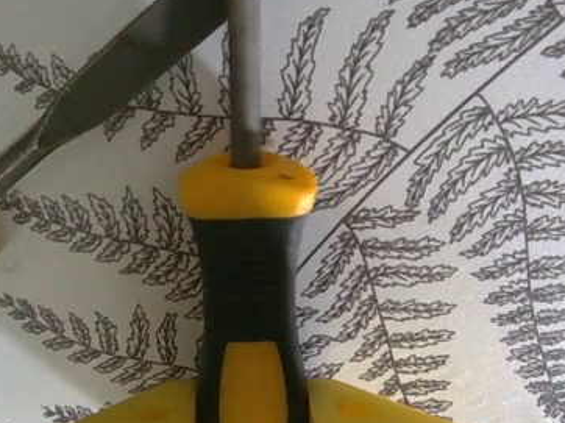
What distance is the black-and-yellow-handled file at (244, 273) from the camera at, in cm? 8.0 cm
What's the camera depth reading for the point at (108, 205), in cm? 8.6 cm
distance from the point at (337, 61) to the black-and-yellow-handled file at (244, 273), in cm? 3.0 cm
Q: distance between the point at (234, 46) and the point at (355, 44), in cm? 1.5 cm
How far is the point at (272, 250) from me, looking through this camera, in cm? 8.0 cm
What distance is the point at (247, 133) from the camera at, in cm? 7.9 cm
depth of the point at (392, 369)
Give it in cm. 9.5 cm
